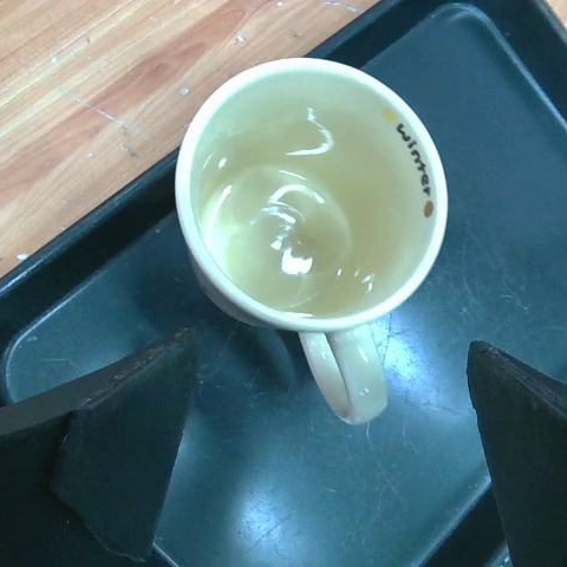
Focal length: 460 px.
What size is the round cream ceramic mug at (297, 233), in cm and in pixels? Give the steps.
Real size ≈ 8.1 cm
Edge pixels: (266, 326), (354, 68)
Size in the image = √((354 - 266)² + (326 - 68)²) = 273 px
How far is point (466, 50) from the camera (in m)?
0.260
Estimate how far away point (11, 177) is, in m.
0.196
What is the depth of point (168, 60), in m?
0.217
